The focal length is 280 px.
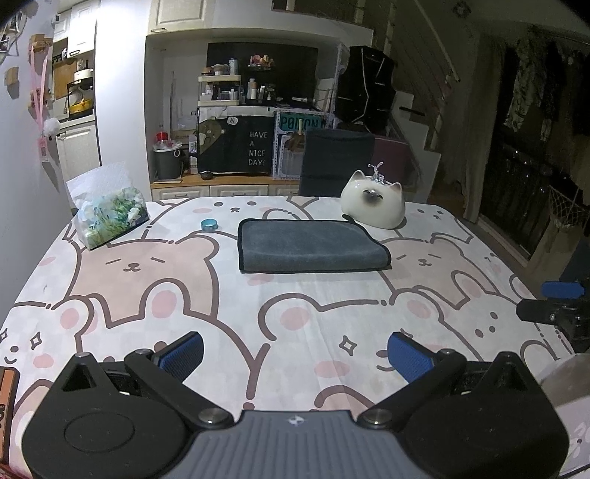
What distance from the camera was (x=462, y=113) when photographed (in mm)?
2562

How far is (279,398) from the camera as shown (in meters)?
0.301

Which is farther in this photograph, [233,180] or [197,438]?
[233,180]

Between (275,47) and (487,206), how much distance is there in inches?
110.20

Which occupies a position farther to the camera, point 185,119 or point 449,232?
point 185,119

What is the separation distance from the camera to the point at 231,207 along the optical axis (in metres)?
0.715

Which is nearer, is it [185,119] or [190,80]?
[190,80]

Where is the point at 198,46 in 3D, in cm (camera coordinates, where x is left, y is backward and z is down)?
(82.5, -191.2, -172.2)

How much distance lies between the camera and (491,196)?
103.50 inches

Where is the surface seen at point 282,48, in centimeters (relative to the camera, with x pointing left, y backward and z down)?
(11.0, -204.1, -169.4)

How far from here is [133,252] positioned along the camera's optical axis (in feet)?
1.690

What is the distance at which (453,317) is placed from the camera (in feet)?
1.476

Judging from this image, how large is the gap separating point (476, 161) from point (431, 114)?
0.966m

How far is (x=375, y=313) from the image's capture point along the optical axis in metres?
0.445

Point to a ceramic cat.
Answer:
(373, 204)

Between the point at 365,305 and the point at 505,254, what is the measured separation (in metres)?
2.680

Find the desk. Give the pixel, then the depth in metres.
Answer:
(258, 306), 0.433 metres

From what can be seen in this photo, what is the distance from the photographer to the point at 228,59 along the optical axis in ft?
6.586

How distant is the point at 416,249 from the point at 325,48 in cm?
221.4
